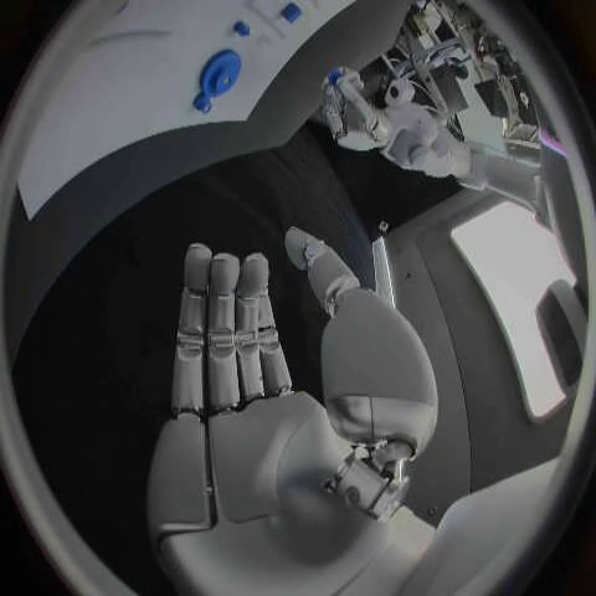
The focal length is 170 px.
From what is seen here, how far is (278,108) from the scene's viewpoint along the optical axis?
33.2 cm

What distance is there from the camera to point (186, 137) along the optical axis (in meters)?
0.192

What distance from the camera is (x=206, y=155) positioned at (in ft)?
0.945

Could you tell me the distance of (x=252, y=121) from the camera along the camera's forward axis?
0.308 m

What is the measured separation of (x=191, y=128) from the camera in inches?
7.30

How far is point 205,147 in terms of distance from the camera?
0.259m

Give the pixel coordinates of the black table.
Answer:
(186, 198)

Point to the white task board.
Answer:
(112, 112)

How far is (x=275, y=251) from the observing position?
0.930 meters

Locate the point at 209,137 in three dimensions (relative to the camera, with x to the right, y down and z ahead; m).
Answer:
(-0.159, -0.245, 0.241)

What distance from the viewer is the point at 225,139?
0.294m

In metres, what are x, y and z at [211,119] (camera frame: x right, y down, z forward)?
(-0.138, -0.242, 0.205)
